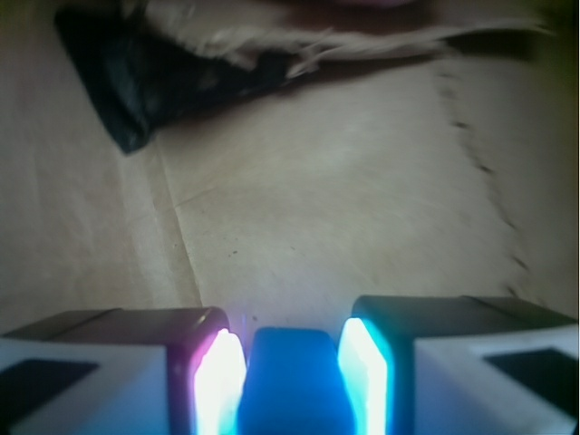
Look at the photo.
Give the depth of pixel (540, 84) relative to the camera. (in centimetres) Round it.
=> 9
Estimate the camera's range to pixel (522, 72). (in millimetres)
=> 88
